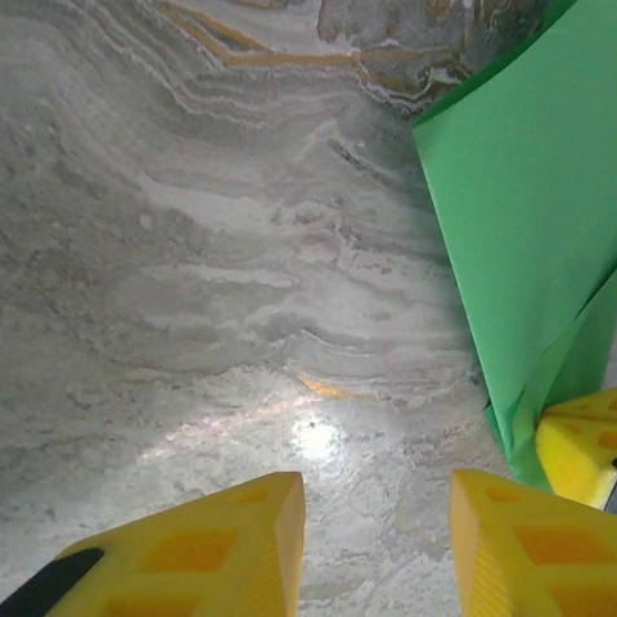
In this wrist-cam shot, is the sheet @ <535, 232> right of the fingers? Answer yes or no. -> Yes
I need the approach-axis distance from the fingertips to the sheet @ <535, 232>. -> Roughly 3.1 inches
